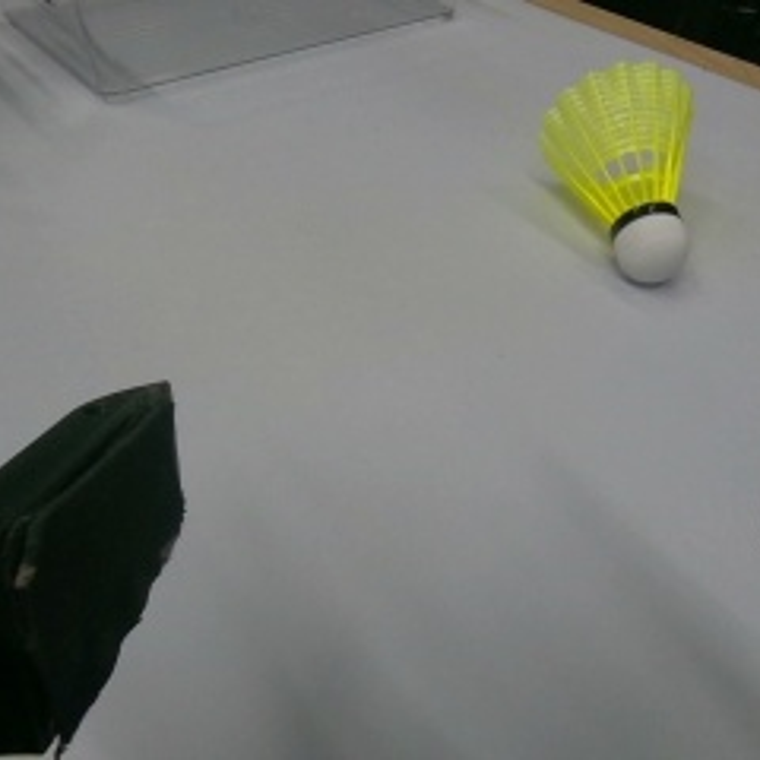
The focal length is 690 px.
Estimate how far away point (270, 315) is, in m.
0.244
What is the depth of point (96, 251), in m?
0.265
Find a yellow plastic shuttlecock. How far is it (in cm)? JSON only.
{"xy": [615, 118], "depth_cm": 26.6}
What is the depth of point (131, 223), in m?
0.280
